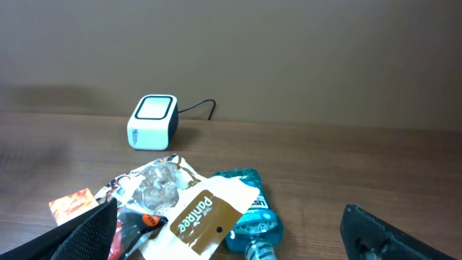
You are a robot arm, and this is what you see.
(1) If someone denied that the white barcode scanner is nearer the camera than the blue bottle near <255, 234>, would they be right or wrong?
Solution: right
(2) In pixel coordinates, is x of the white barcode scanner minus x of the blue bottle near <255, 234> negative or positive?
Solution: negative
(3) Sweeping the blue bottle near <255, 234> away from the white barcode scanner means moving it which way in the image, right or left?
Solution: right
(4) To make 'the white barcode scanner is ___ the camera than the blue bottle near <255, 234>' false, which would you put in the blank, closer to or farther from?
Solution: closer to
